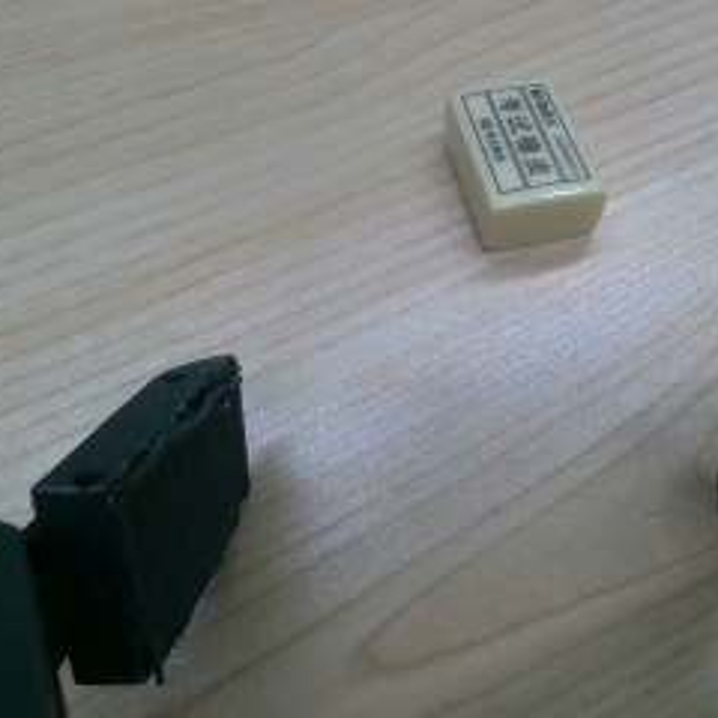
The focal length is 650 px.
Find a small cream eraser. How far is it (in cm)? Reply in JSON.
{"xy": [534, 186], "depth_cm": 11.8}
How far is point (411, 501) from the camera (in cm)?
10.3
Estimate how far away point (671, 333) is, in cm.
11.8
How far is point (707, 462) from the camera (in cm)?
10.6
